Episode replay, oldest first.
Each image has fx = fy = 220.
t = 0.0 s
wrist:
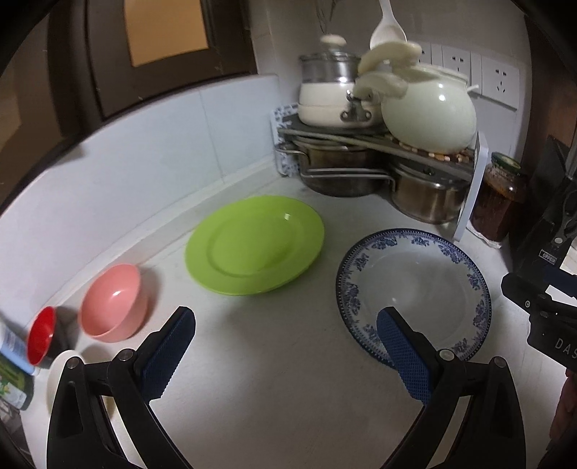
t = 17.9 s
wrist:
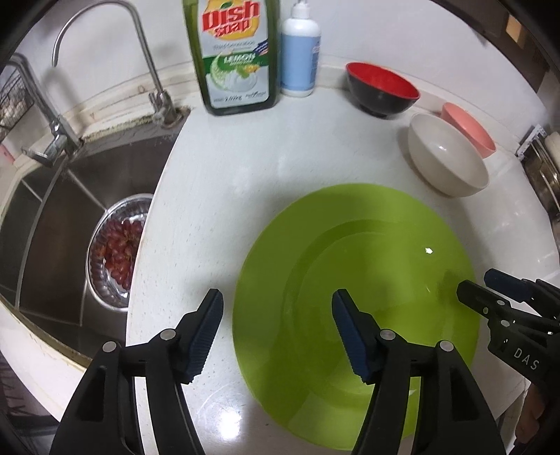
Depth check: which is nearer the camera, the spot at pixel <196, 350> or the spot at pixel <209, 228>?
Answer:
the spot at pixel <196, 350>
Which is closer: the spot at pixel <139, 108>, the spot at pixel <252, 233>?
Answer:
the spot at pixel <252, 233>
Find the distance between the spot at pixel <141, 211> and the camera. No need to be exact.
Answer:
14 inches
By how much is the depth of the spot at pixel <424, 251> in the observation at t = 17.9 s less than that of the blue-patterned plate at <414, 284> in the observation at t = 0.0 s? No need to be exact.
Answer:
3 inches
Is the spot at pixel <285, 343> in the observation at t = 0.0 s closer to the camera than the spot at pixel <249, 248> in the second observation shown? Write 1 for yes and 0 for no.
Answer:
0
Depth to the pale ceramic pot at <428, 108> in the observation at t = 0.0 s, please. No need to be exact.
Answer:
7 inches
